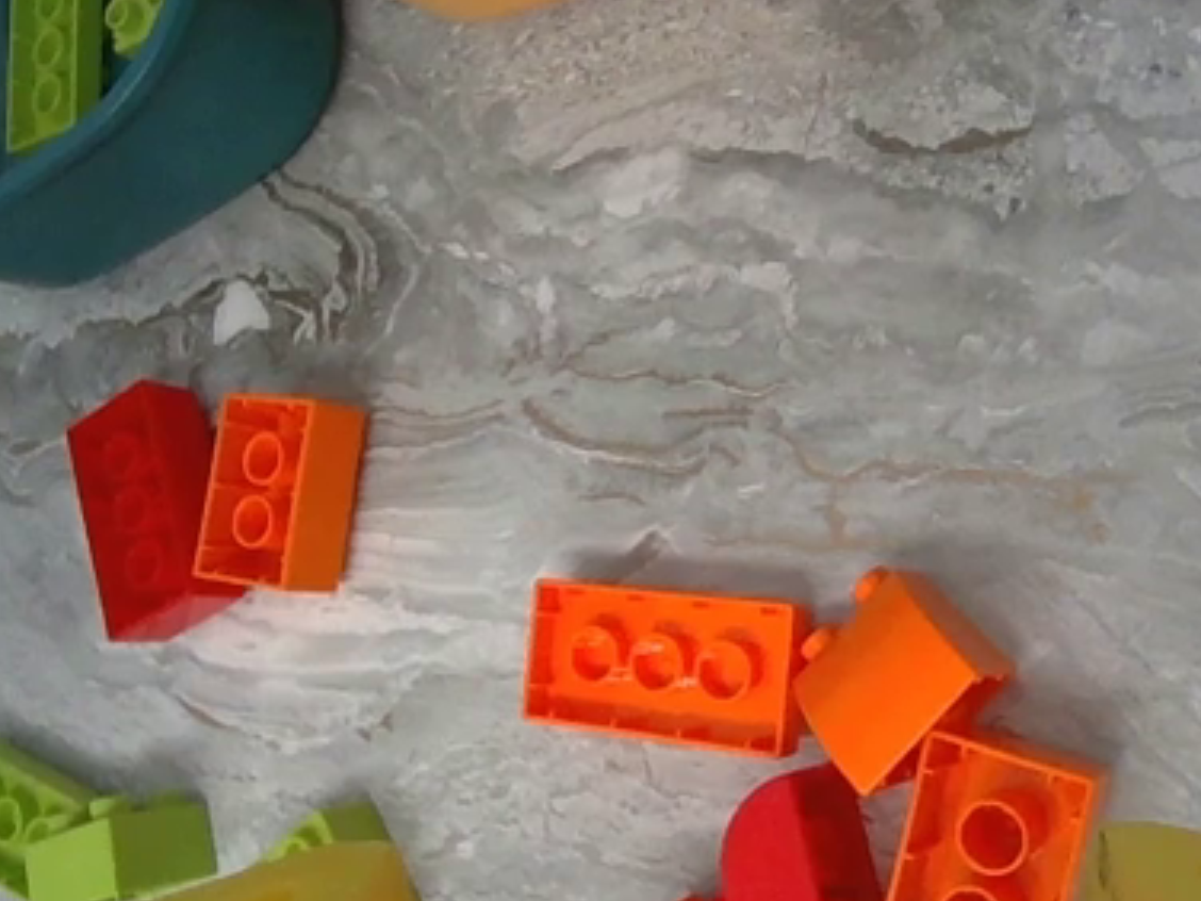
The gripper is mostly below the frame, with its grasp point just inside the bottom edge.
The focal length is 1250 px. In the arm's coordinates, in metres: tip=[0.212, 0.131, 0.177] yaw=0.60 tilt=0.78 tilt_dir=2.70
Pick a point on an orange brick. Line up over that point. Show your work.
Orange brick: pixel (282, 490)
Going straight down, the gripper lands at: (1131, 762)
Error right in the image ≈ -0.199 m
Error up in the image ≈ 0.067 m
Image right, in the arm's axes = (cos(yaw), sin(yaw)) = (cos(0.60), sin(0.60)) = (0.825, 0.565)
Image up, in the arm's axes = (-sin(yaw), cos(yaw)) = (-0.565, 0.825)
Move = error right · image right + error up · image up = -0.199 · (0.825, 0.565) + 0.067 · (-0.565, 0.825) = (-0.202, -0.057) m
Target = tip + move = (0.212, 0.131) + (-0.202, -0.057) = (0.010, 0.074) m
Distance to move = √((-0.202)² + (-0.057)²) = 0.210 m
Lined up to begin with (within 0.02 m)? 0.210 ≥ 0.02, so no
